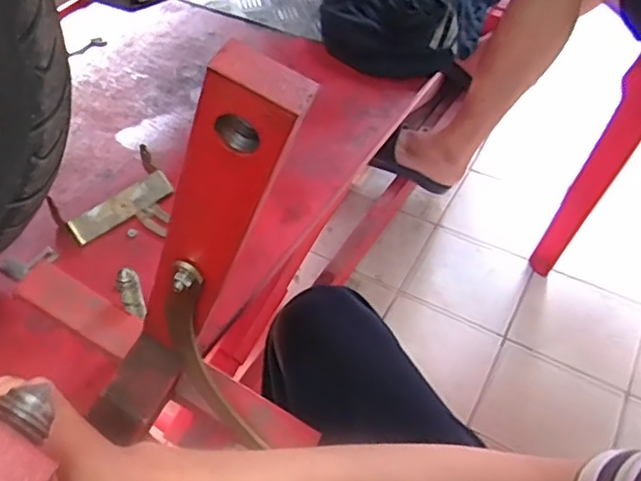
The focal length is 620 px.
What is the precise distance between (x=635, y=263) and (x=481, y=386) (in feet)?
2.362

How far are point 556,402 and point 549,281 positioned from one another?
25.7cm

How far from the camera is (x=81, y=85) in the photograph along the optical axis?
84.4 cm

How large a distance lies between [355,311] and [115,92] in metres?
0.498

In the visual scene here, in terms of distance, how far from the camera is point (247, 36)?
0.991 metres

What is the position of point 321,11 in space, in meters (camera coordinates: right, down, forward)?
(-0.001, -0.362, 0.978)

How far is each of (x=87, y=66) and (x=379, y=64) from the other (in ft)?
1.414

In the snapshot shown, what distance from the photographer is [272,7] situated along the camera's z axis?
102.4cm

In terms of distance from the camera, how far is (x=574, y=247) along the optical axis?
65.34 inches

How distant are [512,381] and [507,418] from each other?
67 mm

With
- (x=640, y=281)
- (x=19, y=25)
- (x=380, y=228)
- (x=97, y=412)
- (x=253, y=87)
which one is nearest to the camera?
(x=253, y=87)

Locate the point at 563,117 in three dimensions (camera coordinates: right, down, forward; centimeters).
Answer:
(52.2, -27.2, 146.2)

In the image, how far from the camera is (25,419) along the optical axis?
0.159 metres

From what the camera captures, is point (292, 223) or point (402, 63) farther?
point (402, 63)

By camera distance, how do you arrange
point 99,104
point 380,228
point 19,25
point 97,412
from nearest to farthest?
point 97,412 < point 19,25 < point 99,104 < point 380,228

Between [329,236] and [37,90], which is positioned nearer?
[37,90]

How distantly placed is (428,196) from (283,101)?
122.0 cm

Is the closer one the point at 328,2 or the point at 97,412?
the point at 97,412

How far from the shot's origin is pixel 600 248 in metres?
1.663

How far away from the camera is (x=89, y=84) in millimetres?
850

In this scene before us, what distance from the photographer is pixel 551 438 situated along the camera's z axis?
3.686ft

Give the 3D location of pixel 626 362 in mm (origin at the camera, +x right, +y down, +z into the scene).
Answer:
(527, 214, 1200)

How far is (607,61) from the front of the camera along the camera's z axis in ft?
4.444
